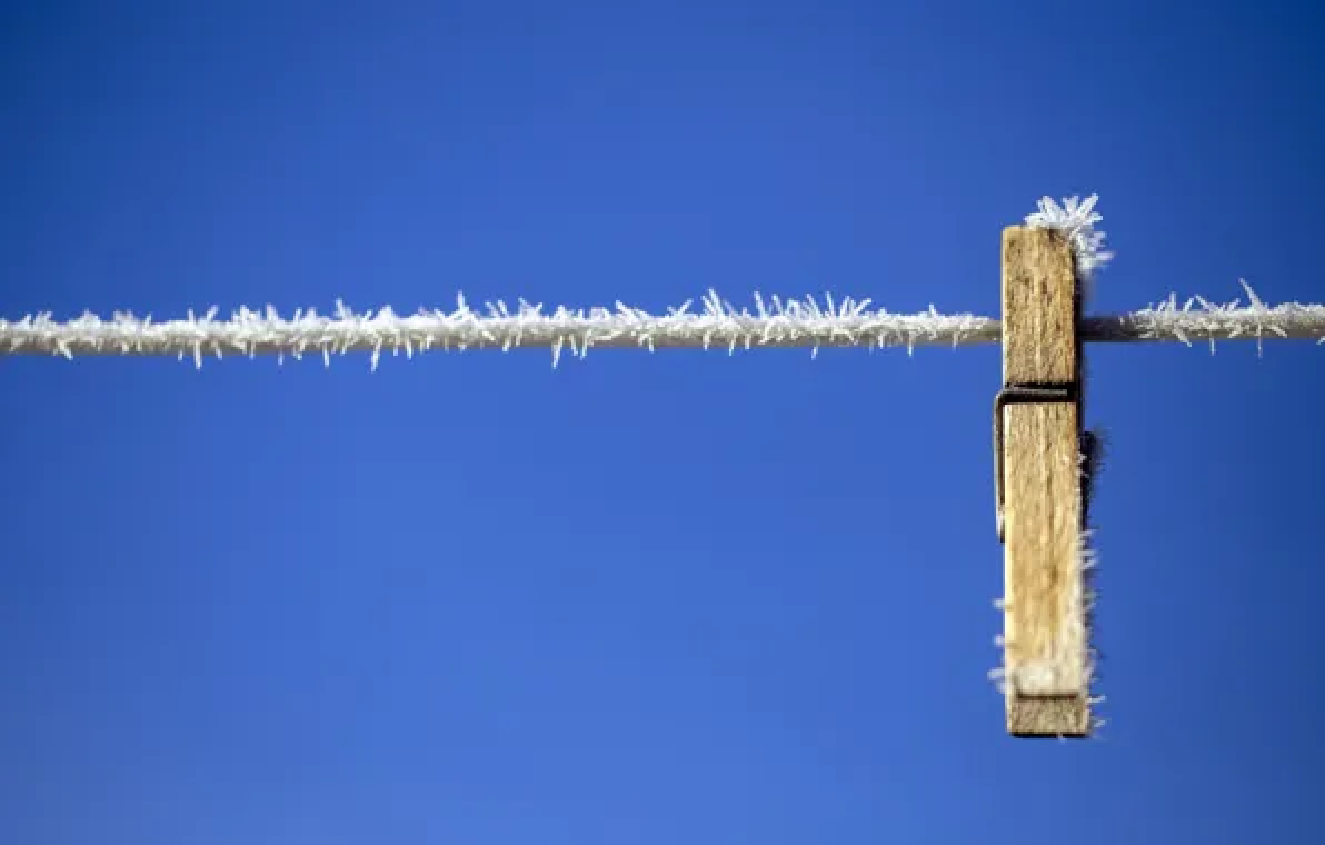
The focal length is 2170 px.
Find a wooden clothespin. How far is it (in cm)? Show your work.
Location: (1043, 490)
Edges: (1030, 227), (1048, 734)
Apparent span = √((1048 - 1030)² + (734 - 227)²) = 507 px
Physical span ≈ 7.2 cm
Depth = focal length · physical span / apparent span = 2170 · 7.2 / 507 = 30.8 cm
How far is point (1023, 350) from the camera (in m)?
0.315
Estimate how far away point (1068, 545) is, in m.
0.304
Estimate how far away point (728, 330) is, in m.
0.332
